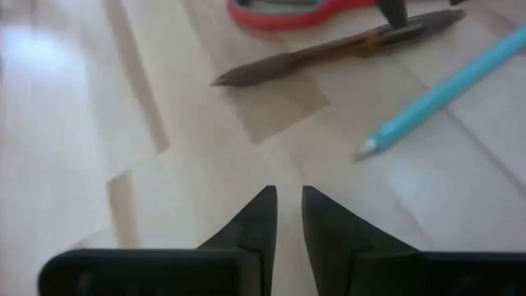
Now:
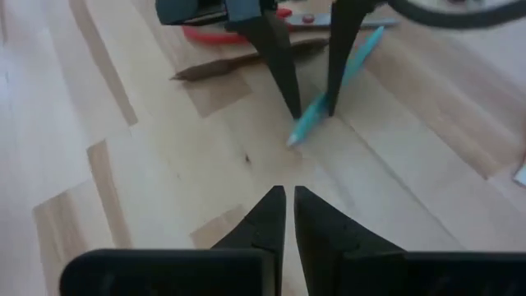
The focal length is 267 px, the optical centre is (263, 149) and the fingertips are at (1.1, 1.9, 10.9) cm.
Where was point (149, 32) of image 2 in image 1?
[184, 16]
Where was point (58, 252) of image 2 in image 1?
out of view
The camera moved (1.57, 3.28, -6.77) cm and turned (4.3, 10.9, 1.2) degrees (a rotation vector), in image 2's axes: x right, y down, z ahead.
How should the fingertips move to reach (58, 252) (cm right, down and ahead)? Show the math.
Same point in image 1: out of view, so can't triangulate
Estimated depth ≈ 16.9 cm
Right of the camera ≈ -13.2 cm
Down from the camera ≈ 6.6 cm
Offset = (right, down, depth) - fingertips = (-13.2, 6.6, 16.9) - (1.1, 1.9, 10.9) = (-14.3, 4.7, 6.0) cm
Between the fingers? no
